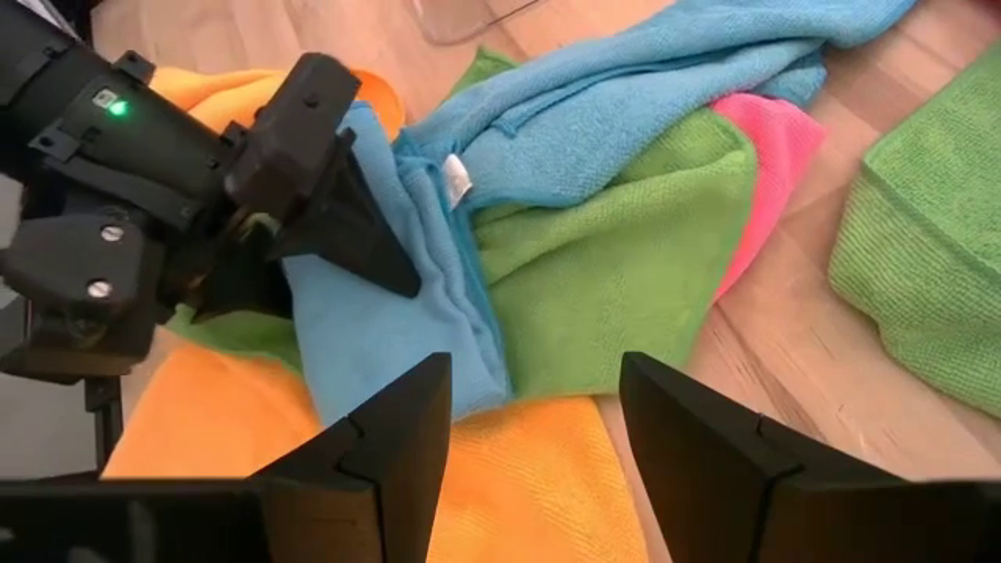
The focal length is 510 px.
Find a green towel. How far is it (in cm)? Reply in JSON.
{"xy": [602, 268], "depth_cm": 22.6}
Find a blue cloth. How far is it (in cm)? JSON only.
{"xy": [369, 330], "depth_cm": 22.9}
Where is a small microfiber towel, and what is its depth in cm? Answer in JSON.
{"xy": [537, 499], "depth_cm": 21.3}
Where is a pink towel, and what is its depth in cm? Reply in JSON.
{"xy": [784, 132], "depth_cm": 22.1}
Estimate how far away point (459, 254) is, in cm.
23.2
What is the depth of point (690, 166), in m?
0.227
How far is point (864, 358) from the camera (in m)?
0.210
